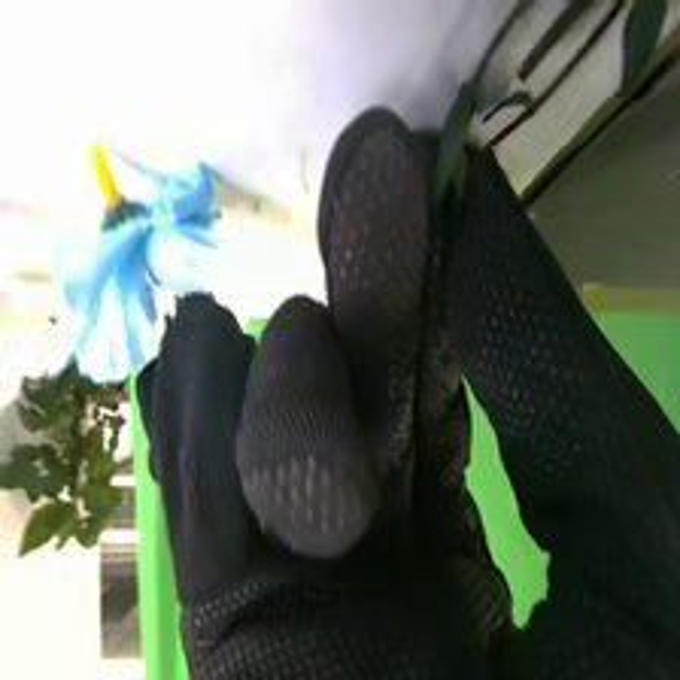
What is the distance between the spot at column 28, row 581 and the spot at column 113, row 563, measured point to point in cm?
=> 160
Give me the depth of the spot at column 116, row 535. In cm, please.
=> 396
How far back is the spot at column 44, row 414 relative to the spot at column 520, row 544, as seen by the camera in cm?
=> 122
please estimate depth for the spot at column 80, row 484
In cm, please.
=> 256
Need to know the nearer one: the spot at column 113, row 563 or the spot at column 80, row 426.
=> spot at column 80, row 426
